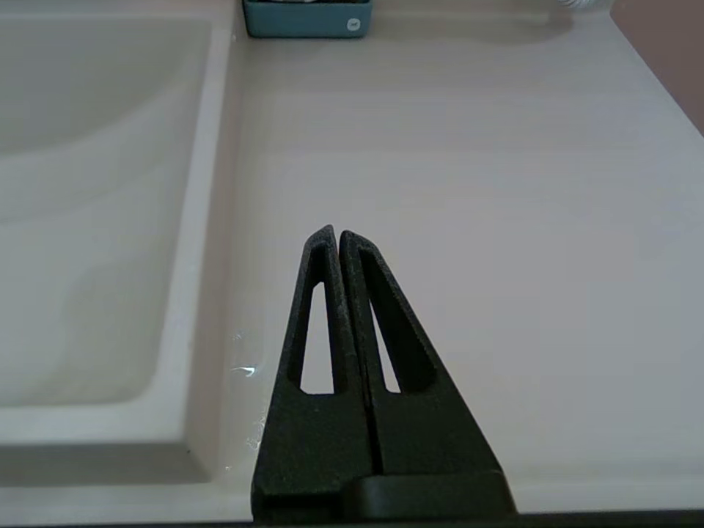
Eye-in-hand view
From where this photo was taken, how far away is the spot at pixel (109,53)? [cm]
Maybe 36.5 cm.

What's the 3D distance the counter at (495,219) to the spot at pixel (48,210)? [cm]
Approximately 35.4 cm.

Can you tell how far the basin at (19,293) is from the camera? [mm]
Approximately 323 mm.

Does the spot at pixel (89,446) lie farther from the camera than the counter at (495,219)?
No

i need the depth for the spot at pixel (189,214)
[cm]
Maybe 25.6 cm.

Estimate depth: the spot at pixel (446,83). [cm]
The camera is 42.8 cm from the spot at pixel (446,83).

